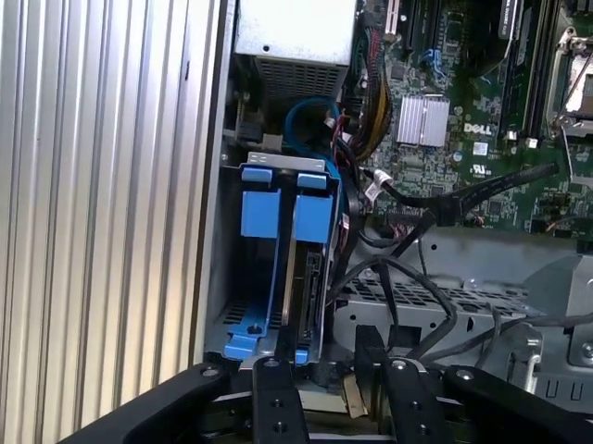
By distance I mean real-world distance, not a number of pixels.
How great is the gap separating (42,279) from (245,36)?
0.322 metres

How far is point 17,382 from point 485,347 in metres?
0.440

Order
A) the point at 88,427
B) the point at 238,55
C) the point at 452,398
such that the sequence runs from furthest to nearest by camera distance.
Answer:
the point at 238,55 → the point at 452,398 → the point at 88,427

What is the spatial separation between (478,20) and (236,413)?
1.117ft

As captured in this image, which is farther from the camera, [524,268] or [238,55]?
[524,268]

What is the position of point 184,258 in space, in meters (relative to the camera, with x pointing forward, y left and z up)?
(0.366, 0.112, -0.032)

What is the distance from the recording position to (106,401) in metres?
0.374

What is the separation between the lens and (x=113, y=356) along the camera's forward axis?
0.370m

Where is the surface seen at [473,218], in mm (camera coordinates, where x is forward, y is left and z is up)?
(342, -166, 7)

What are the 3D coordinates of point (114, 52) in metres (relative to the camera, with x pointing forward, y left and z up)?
(0.350, 0.177, 0.168)

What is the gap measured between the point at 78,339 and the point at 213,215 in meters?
0.271

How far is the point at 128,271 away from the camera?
366mm

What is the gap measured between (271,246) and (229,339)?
0.133 metres

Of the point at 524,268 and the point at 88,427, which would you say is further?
the point at 524,268

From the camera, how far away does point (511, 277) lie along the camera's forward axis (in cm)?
36.6

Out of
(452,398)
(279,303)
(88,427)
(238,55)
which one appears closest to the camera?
(88,427)

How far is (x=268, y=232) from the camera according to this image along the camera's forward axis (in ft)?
0.692

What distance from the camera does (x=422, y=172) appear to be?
1.125 feet

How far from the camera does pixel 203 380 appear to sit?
0.334 feet

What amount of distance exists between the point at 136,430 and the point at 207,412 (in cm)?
2.3

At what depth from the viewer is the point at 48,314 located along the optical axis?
0.365m

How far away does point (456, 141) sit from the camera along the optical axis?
1.115 feet
